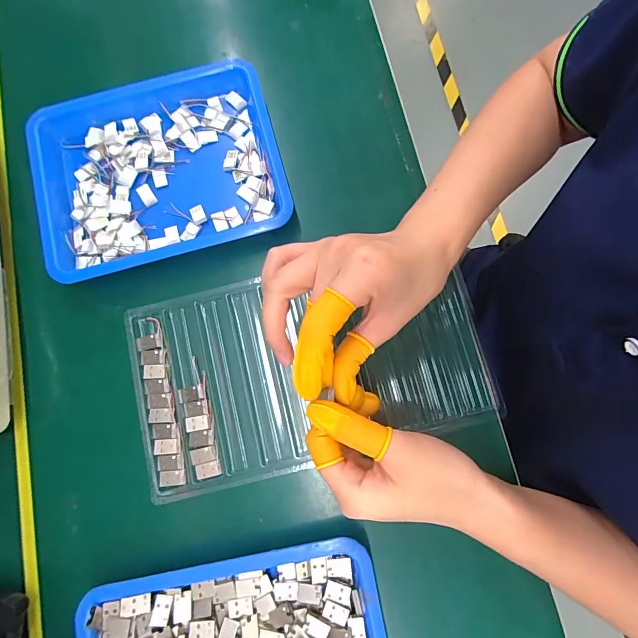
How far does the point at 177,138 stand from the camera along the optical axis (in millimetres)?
355

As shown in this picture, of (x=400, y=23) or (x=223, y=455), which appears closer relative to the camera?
(x=223, y=455)

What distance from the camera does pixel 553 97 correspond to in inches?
11.20

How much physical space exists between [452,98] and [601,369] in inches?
50.22

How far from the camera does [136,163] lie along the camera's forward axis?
348mm

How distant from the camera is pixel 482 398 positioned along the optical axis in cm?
30.8

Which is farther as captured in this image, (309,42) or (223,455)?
(309,42)

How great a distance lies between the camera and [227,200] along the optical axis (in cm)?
34.5

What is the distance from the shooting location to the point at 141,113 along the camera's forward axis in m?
0.360

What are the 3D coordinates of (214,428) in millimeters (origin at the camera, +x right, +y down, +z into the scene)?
(-86, 90, 308)

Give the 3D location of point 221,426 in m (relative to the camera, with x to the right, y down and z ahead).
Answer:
(-0.081, 0.089, 0.309)

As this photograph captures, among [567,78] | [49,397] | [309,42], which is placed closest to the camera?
[567,78]

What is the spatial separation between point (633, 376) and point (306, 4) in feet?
1.443

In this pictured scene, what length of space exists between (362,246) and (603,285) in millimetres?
144

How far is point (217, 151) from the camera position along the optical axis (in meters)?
0.355

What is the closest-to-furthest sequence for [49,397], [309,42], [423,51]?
1. [49,397]
2. [309,42]
3. [423,51]

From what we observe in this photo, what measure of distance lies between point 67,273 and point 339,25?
0.356 m

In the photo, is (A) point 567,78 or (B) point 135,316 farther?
(B) point 135,316

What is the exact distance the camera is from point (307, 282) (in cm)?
21.0

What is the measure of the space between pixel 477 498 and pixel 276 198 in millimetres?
270

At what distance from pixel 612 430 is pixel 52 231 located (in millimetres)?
440

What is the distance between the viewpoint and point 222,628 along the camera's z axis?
10.77 inches

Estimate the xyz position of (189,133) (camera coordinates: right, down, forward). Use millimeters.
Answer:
(-123, -176, 354)
